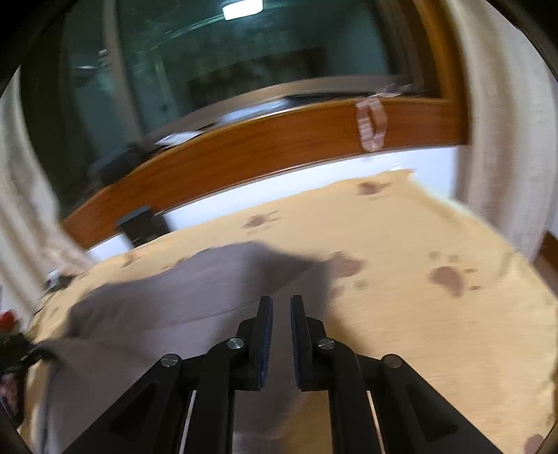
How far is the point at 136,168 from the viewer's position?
33.9 cm

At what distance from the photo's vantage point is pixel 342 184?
1.281 feet

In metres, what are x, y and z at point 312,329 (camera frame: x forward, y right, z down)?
(0.088, 0.013, 0.037)

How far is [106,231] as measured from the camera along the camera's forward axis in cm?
40.3

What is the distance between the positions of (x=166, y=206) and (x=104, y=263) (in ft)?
0.82

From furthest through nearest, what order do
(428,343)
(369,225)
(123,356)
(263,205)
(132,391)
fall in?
(263,205), (369,225), (123,356), (428,343), (132,391)

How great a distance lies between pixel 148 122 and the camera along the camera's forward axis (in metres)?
0.39

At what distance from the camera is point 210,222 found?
0.41m

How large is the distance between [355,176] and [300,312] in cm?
38.1

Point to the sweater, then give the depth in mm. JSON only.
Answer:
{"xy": [167, 300], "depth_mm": 239}

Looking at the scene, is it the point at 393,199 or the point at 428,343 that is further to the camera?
the point at 393,199

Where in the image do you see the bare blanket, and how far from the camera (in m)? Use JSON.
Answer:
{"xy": [419, 314], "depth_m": 0.151}

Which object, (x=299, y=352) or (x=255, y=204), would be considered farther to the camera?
(x=255, y=204)

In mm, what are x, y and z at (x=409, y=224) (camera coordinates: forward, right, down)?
(251, 170, -27)

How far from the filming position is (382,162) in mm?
395

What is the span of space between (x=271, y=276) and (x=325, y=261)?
0.06 m

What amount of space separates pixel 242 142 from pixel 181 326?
308 mm

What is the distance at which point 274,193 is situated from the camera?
41.6 cm

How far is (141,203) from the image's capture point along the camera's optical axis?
0.38m
